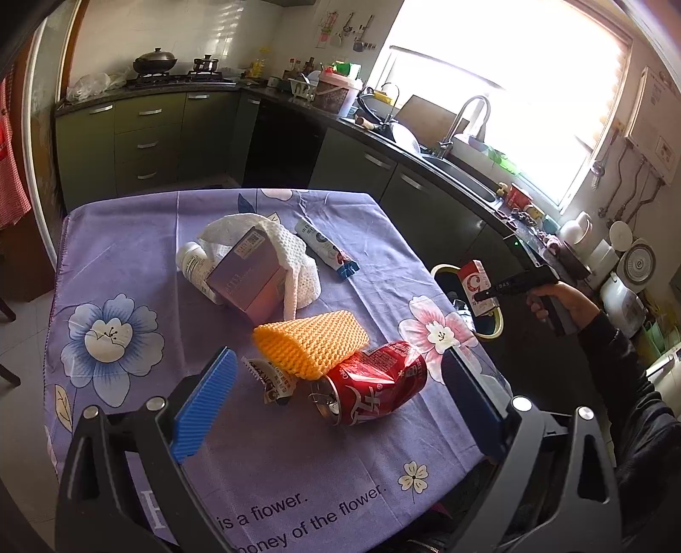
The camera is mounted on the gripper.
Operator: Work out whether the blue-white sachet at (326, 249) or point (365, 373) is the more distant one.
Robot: the blue-white sachet at (326, 249)
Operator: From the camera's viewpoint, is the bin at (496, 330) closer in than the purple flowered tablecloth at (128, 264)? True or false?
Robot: false
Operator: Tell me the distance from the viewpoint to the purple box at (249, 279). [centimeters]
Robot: 23.5cm
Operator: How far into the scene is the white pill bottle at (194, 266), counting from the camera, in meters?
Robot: 0.274m
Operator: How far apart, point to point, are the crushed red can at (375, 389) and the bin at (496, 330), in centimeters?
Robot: 48.2cm
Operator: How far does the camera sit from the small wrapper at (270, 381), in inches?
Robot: 9.1in
